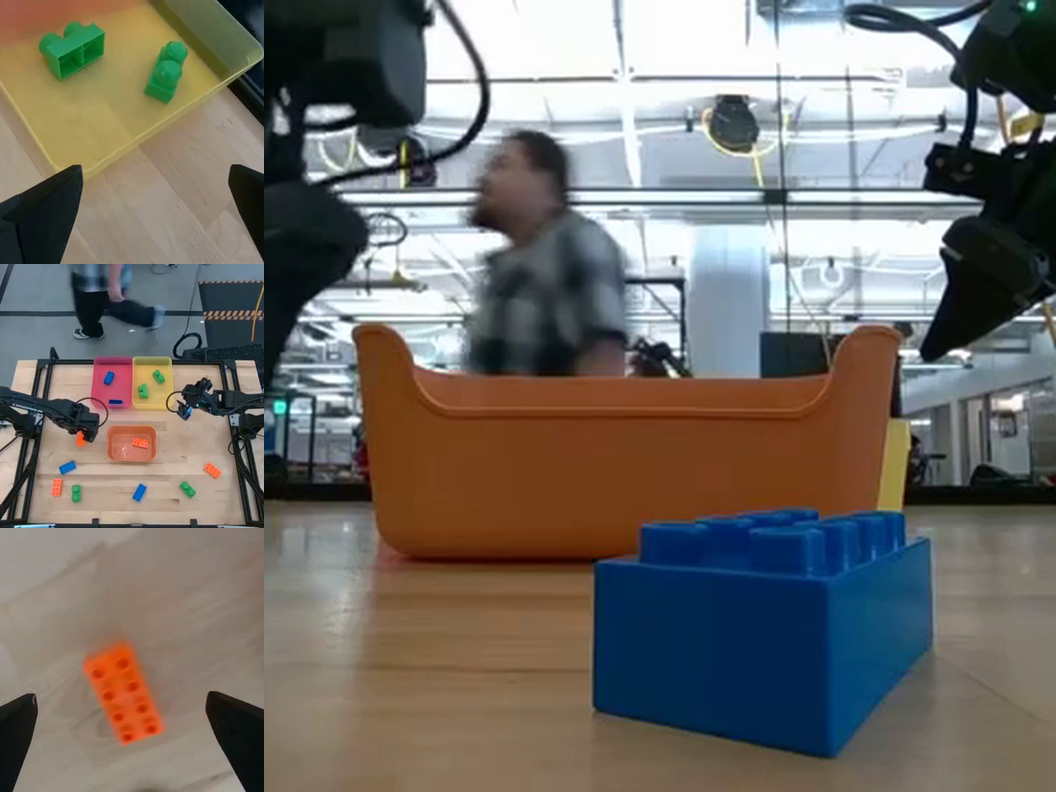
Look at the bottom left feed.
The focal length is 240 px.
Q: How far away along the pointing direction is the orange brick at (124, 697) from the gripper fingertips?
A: Approximately 1.5 inches.
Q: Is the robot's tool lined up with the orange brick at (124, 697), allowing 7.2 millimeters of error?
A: no
